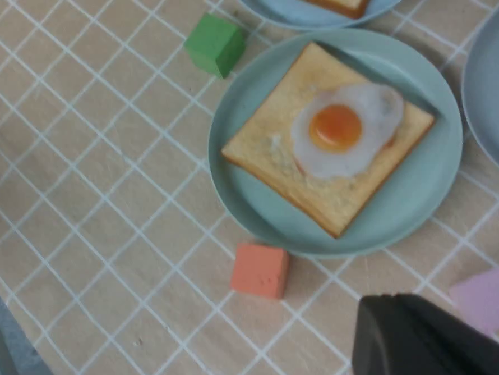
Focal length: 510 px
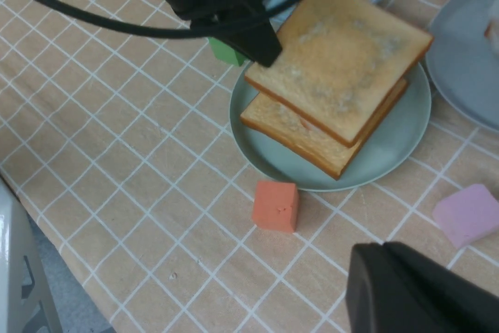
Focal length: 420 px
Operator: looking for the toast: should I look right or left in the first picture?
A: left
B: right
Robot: B
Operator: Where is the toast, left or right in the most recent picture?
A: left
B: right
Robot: B
